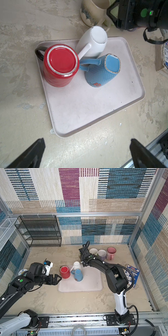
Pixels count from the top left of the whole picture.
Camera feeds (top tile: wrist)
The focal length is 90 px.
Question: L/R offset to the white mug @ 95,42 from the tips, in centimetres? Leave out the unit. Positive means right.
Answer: 1.7

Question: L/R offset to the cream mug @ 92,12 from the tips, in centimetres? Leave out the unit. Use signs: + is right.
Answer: 1.4

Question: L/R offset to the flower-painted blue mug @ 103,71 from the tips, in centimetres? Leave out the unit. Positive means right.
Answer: 4.0

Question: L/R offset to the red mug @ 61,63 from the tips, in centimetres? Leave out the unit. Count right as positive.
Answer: -5.7

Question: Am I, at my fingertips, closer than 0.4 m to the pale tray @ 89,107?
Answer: yes

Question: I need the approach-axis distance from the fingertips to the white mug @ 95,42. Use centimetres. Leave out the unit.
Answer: 19.1

